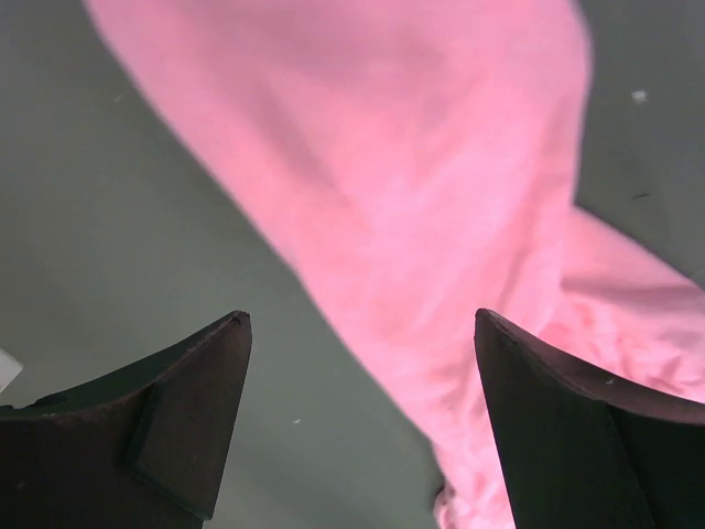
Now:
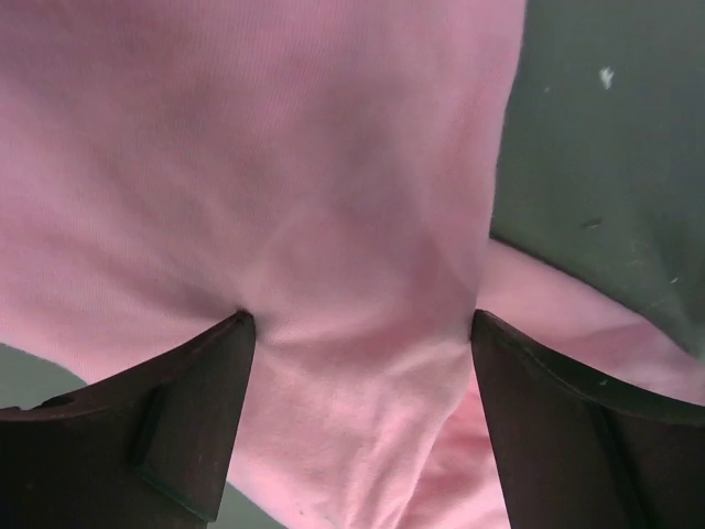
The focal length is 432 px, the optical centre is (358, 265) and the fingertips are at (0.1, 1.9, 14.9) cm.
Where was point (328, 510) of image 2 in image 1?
[453, 400]
